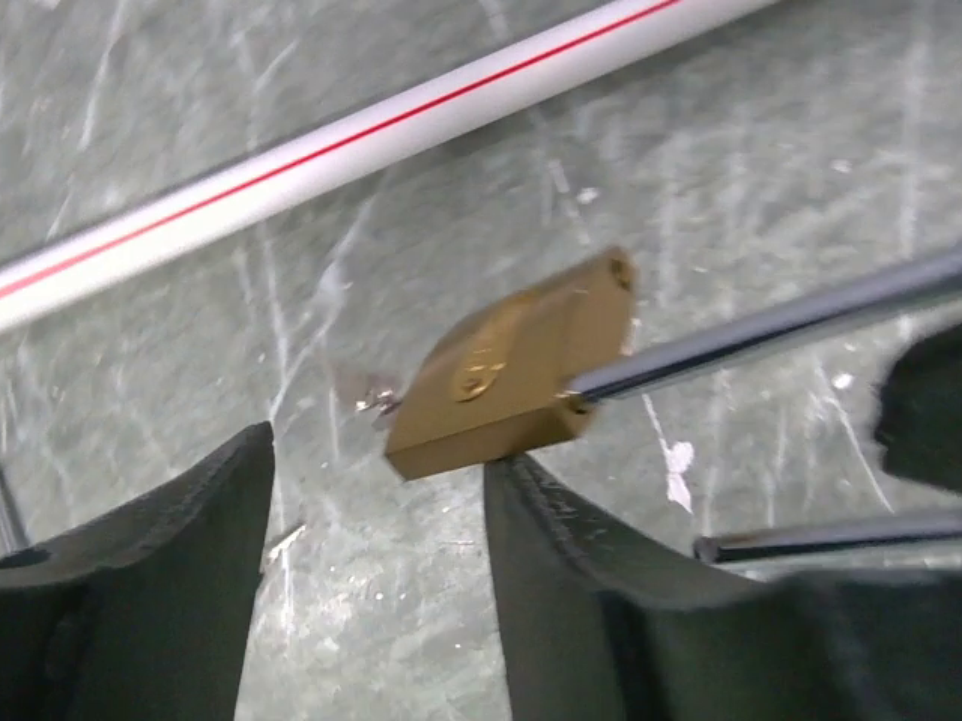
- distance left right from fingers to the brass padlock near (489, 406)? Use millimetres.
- Right: 22 mm
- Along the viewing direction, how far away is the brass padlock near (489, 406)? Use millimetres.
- Around 126 mm
